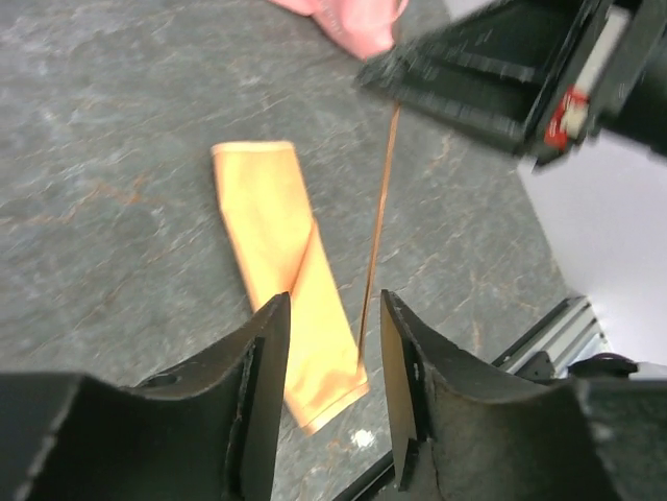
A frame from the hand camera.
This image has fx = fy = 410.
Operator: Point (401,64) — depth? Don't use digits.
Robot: Seven inches.
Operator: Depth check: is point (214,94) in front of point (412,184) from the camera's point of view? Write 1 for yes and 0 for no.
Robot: 1
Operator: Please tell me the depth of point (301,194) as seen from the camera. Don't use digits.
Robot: Sixteen inches.
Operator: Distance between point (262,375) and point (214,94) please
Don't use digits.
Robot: Fifteen inches.
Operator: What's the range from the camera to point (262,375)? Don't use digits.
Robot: Four inches.
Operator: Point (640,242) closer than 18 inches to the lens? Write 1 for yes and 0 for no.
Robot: 0
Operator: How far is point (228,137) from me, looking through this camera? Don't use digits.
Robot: Fifteen inches.
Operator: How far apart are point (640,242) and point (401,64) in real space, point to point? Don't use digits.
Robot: Twenty-five inches.
